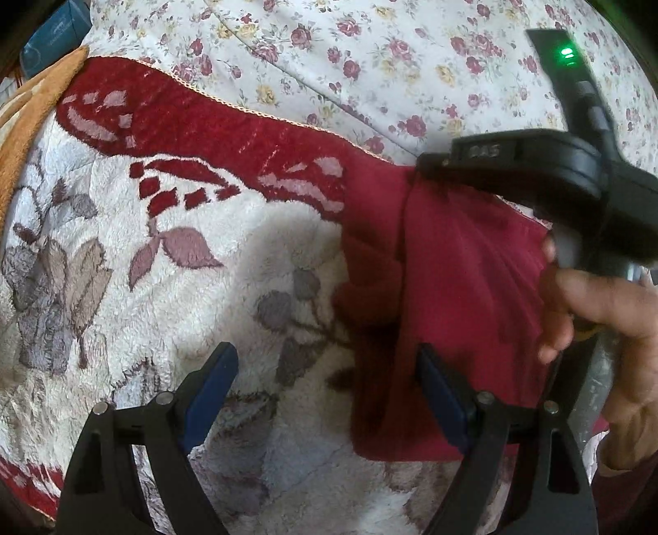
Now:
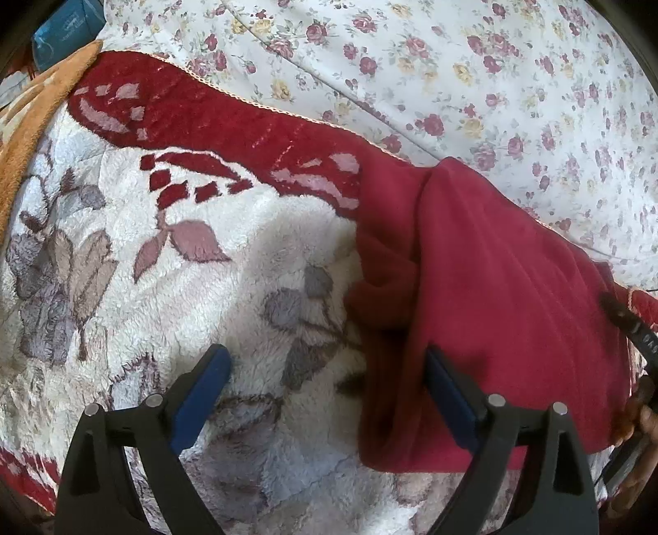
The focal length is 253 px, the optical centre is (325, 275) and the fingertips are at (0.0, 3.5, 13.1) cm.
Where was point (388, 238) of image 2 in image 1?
[373, 240]
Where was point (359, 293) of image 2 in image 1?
[346, 293]
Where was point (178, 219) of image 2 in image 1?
[169, 226]
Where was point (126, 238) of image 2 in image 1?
[119, 246]
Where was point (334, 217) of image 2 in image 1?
[320, 220]
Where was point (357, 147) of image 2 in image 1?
[340, 150]
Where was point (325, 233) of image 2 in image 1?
[311, 237]
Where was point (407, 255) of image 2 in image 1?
[392, 256]
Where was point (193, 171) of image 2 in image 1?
[182, 178]
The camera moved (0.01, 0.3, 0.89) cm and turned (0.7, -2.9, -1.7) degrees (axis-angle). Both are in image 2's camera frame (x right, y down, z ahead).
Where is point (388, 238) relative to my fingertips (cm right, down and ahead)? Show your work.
In image 1: (373, 240)
Lens distortion: small
With the camera's turn undone = (373, 240) rotated by (-0.7, 2.9, 1.7) degrees = (387, 244)
Disparity in y = 244 - 238 = 6 px, too small to triangulate
Estimated depth ≈ 15.3 cm
Right of the camera = (x - centre x) · depth / focal length = (388 - 325) · 15.3 / 253 = 3.8 cm
Down from the camera = (y - centre y) · depth / focal length = (238 - 275) · 15.3 / 253 = -2.2 cm
From the fingertips = (right, down, depth) - fingertips = (3.8, -2.2, 15.3) - (0.0, 3.5, 13.1) = (3.8, -5.7, 2.2) cm
Is that point where the fingertips would close? no
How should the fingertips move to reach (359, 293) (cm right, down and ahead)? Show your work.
In image 1: (346, 293)
Lens distortion: small
With the camera's turn undone = (346, 293) rotated by (-0.7, 2.9, 1.7) degrees = (358, 297)
Disparity in y = 297 - 293 = 4 px, too small to triangulate
Estimated depth ≈ 13.9 cm
Right of the camera = (x - centre x) · depth / focal length = (359 - 325) · 13.9 / 253 = 1.9 cm
Down from the camera = (y - centre y) · depth / focal length = (293 - 275) · 13.9 / 253 = 1.0 cm
From the fingertips = (right, down, depth) - fingertips = (1.9, 1.0, 13.9) - (0.0, 3.5, 13.1) = (1.9, -2.5, 0.8) cm
Is that point where the fingertips would close? no
